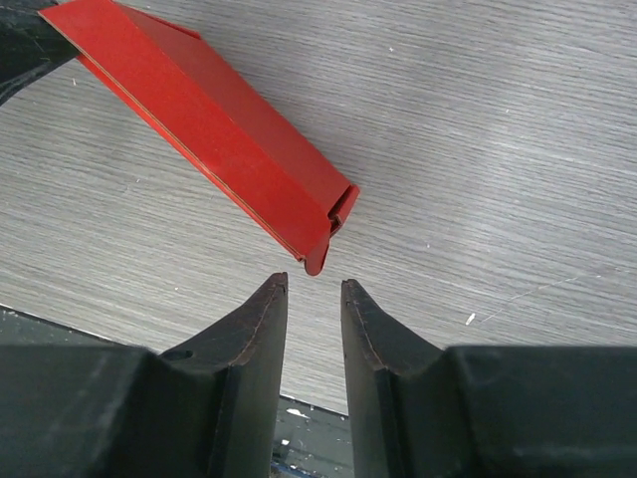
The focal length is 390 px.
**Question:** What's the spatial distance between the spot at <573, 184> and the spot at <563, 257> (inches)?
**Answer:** approximately 1.6 in

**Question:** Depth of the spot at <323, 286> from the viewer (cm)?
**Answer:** approximately 24.9 cm

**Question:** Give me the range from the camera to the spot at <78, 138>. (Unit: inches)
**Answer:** approximately 9.7 in

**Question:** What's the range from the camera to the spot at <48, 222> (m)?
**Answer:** approximately 0.268 m

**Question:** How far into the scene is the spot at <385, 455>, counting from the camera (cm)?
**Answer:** approximately 6.4 cm

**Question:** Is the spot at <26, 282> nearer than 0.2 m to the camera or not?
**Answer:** no

